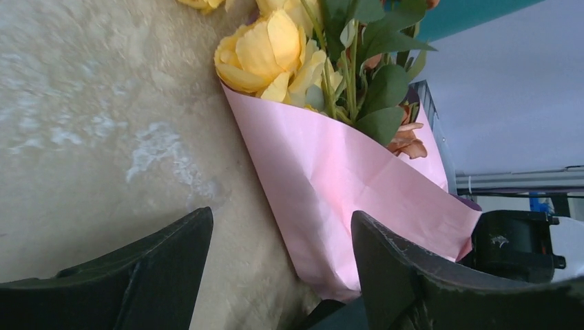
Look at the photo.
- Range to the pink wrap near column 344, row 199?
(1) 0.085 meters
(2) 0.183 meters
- 2
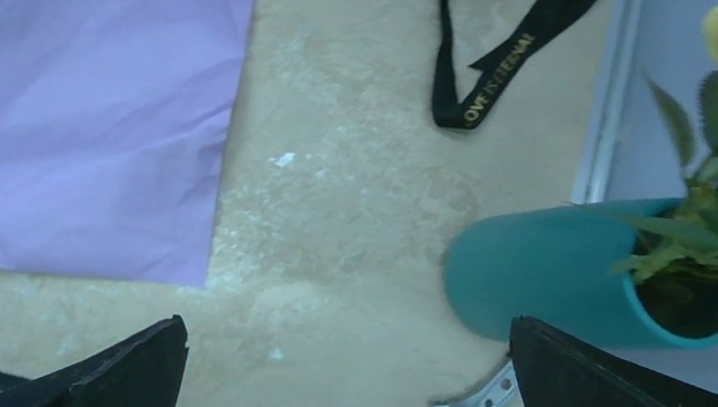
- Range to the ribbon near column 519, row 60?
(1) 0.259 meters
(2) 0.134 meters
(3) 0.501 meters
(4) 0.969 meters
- 3
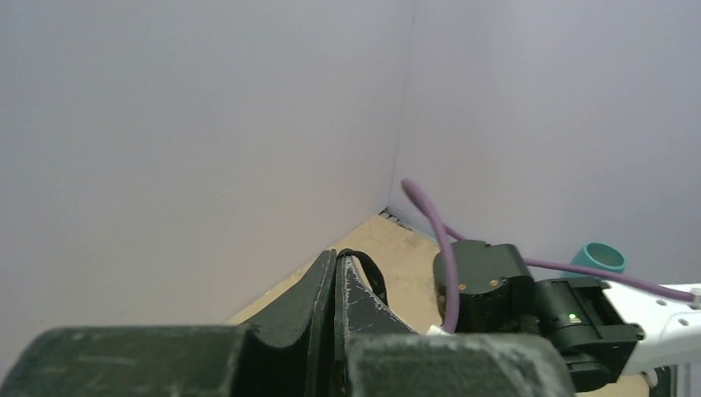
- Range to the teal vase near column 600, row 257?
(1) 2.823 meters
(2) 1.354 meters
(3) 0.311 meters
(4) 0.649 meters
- 4
